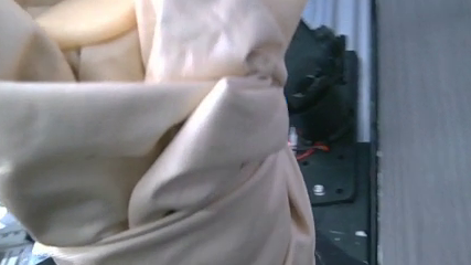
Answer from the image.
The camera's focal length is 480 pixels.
**Question:** The fabric near <121, 135> within 6 inches of the fingers' ends? Answer yes or no.
**Answer:** yes

